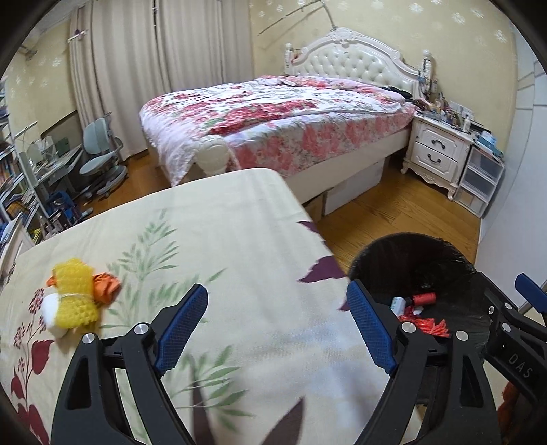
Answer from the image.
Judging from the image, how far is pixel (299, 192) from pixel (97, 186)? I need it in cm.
approx 227.7 cm
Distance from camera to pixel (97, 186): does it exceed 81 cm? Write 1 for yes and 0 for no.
1
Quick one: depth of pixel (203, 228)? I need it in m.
I'd estimate 0.241 m.
